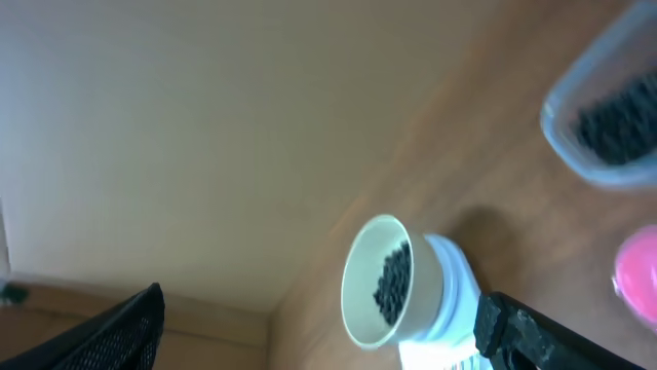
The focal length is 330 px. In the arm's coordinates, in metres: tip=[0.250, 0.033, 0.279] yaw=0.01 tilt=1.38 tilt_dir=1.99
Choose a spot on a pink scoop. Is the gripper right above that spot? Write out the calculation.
Pink scoop: at (634, 279)
Where the gripper would land: right of the picture
Gap right in the picture ≈ -0.020 m
Gap up in the picture ≈ 0.067 m
Picture right, in the arm's axes = (cos(yaw), sin(yaw)) = (cos(0.01), sin(0.01)) = (1.000, 0.010)
Picture up, in the arm's axes = (-sin(yaw), cos(yaw)) = (-0.010, 1.000)
Move = gap right × picture right + gap up × picture up = -0.020 × (1.000, 0.010) + 0.067 × (-0.010, 1.000) = (-0.021, 0.067) m
Target = tip + move = (0.250, 0.033) + (-0.021, 0.067) = (0.229, 0.100) m
Distance to move = √((-0.021)² + 0.067²) = 0.070 m
Lined up (within 0.02 m)? 0.070 ≥ 0.02, so no
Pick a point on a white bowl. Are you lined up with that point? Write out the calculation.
White bowl: at (382, 235)
Where the gripper would land: right of the picture
Gap right in the picture ≈ -0.263 m
Gap up in the picture ≈ 0.223 m
Picture right, in the arm's axes = (cos(yaw), sin(yaw)) = (cos(0.01), sin(0.01)) = (1.000, 0.010)
Picture up, in the arm's axes = (-sin(yaw), cos(yaw)) = (-0.010, 1.000)
Move = gap right × picture right + gap up × picture up = -0.263 × (1.000, 0.010) + 0.223 × (-0.010, 1.000) = (-0.265, 0.220) m
Target = tip + move = (0.250, 0.033) + (-0.265, 0.220) = (-0.015, 0.253) m
Distance to move = √((-0.265)² + 0.220²) = 0.344 m
Lined up (within 0.02 m)? 0.344 ≥ 0.02, so no
